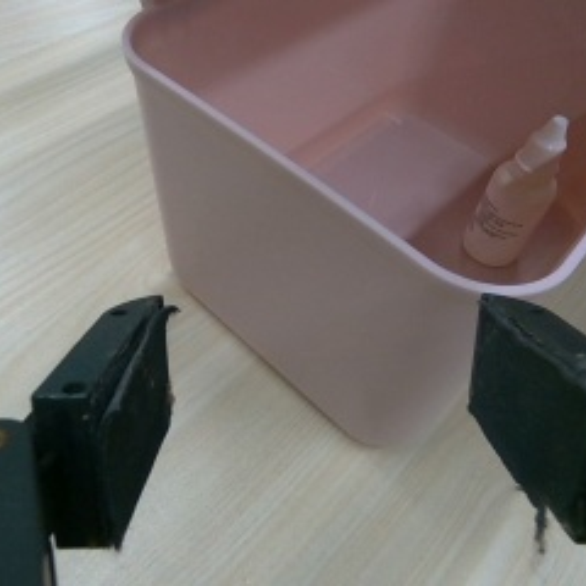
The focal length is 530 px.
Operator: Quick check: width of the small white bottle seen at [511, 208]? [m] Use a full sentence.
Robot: The width across the small white bottle seen at [511, 208] works out to 0.030m.
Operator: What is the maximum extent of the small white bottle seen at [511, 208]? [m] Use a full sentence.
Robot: Along its longest axis, the small white bottle seen at [511, 208] measures 0.083m.
